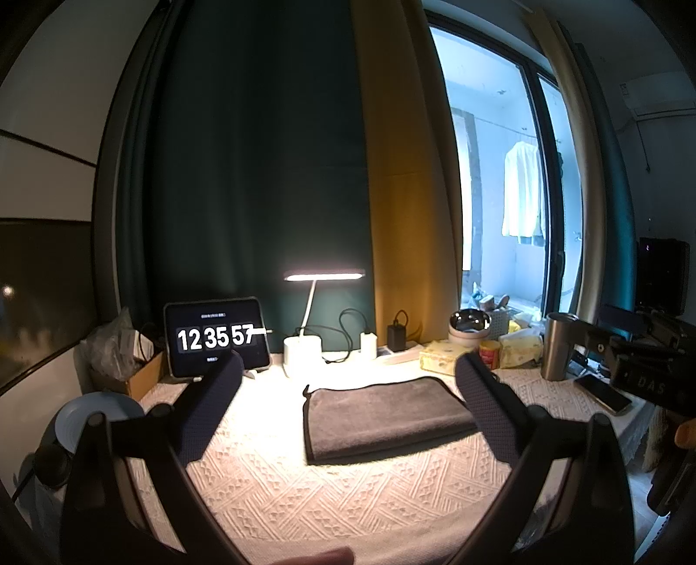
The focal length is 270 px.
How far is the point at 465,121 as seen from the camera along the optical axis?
212.9cm

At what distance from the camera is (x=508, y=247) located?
2261mm

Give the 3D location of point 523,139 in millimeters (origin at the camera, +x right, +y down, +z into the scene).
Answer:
(1526, -1220, 1682)

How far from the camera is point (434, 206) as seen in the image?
0.65 metres

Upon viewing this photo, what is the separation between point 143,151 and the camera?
0.46m

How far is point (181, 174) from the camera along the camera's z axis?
533 millimetres

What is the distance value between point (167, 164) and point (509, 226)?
220.7 cm

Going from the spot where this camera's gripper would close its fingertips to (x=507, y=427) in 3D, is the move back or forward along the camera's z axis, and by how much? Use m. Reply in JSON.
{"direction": "back", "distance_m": 0.068}

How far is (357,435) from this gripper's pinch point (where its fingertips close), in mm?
304

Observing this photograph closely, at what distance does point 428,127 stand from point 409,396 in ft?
2.13

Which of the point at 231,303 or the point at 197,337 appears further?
the point at 231,303

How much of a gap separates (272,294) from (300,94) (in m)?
0.53

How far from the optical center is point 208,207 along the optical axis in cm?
57.4

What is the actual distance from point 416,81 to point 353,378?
78.3cm

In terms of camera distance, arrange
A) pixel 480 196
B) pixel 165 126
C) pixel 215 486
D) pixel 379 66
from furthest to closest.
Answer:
pixel 480 196, pixel 379 66, pixel 165 126, pixel 215 486

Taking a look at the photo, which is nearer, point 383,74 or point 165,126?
point 165,126

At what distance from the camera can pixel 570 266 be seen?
1.06 meters

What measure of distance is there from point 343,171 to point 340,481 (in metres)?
0.64

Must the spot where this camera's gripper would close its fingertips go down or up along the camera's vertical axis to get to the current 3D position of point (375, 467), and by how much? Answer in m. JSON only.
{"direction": "down", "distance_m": 0.230}

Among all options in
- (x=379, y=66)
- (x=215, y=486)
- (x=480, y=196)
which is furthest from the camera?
(x=480, y=196)

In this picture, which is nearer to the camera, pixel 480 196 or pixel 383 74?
pixel 383 74

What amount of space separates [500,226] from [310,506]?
253.4 cm

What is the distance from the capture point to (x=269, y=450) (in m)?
0.34

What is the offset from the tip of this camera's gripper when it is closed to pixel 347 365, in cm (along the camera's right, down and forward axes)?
(0.4, 18.0, 52.6)

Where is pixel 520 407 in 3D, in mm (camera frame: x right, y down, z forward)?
(56, 41, 65)

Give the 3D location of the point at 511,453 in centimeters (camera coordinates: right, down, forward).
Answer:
(5.1, 5.4, 5.8)

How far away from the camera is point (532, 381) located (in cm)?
46.9
